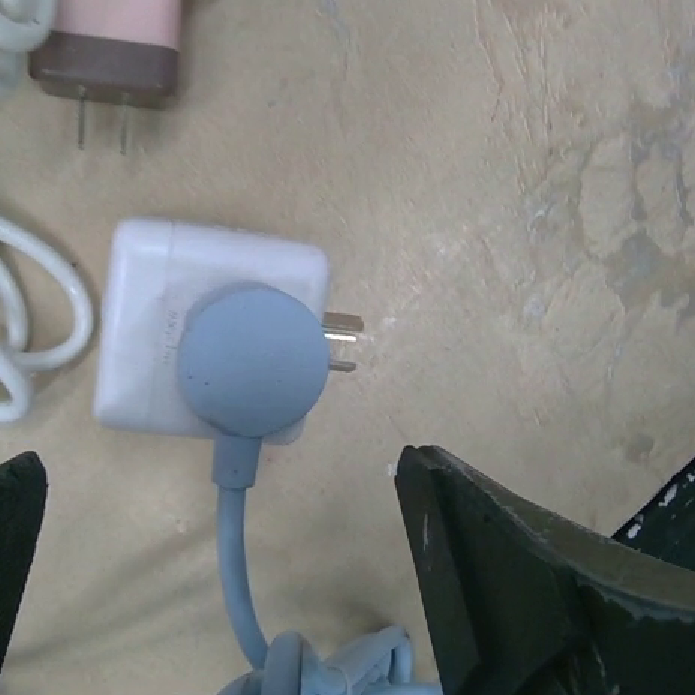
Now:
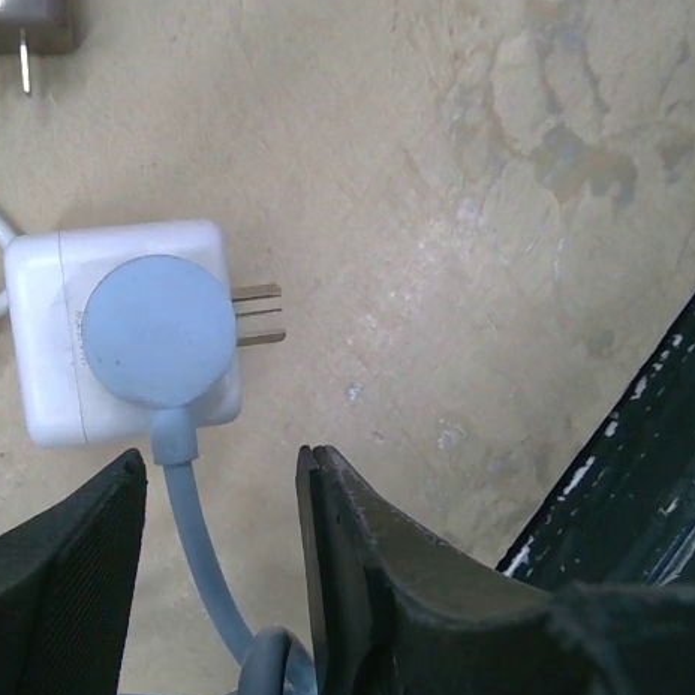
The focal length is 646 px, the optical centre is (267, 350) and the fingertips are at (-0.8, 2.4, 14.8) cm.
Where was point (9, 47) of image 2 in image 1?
[109, 99]
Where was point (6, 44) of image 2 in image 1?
[107, 96]
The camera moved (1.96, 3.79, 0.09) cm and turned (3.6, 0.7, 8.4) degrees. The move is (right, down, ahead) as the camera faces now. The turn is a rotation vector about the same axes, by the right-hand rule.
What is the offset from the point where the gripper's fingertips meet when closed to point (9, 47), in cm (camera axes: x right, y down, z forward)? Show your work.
In image 1: (109, 99)
Lens distortion: small
Corrected for the turn = (109, 99) rotated by (-3.6, -0.7, -8.4) degrees = (73, 169)
Shift in y = 169 − 47 = 122 px
Pixels from centre = 169 − 350 = -181 px
Depth = (focal length × move down − pixels from centre × move ahead) ÷ shift = (646 × 3.79 − (-181) × 0.09) ÷ 122 = (2448.34 − (-16.29)) ÷ 122 = 2464.63 ÷ 122 = 20.2 cm
Right of the camera ≈ -8.2 cm
Down from the camera ≈ -9.6 cm
From the fingertips = (right, down, depth) − fingertips = (-8.2, -9.6, 20.2) − (-0.8, 2.4, 14.8) = (-7.4, -12.0, 5.4) cm
Would the fingertips close on that exact spot? no
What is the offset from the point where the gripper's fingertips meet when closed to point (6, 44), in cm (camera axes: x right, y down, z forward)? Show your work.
In image 1: (107, 96)
Lens distortion: small
Corrected for the turn = (107, 96) rotated by (-3.6, -0.7, -8.4) degrees = (70, 167)
Shift in y = 167 − 44 = 123 px
Pixels from centre = 167 − 350 = -183 px
Depth = (focal length × move down − pixels from centre × move ahead) ÷ shift = (646 × 3.79 − (-183) × 0.09) ÷ 123 = (2448.34 − (-16.47)) ÷ 123 = 2464.81 ÷ 123 = 20.0 cm
Right of the camera = (x − centre x) × depth ÷ focal length = (6 − 267) × 20.0 ÷ 646 = -8.1 cm
Down from the camera = (y − centre y) × depth ÷ focal length = (44 − 350) × 20.0 ÷ 646 = -9.5 cm
From the fingertips = (right, down, depth) − fingertips = (-8.1, -9.5, 20.0) − (-0.8, 2.4, 14.8) = (-7.3, -11.9, 5.2) cm
Would the fingertips close on that exact spot? no
